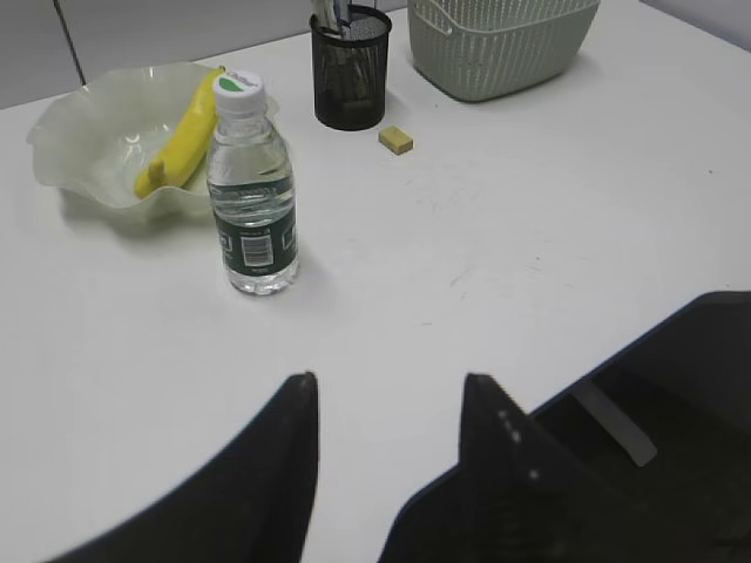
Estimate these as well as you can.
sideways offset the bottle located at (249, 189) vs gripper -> Left 8.7 centimetres.
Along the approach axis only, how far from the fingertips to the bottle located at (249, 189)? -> Approximately 26.7 centimetres.
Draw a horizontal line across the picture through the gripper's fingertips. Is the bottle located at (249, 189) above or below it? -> Above.
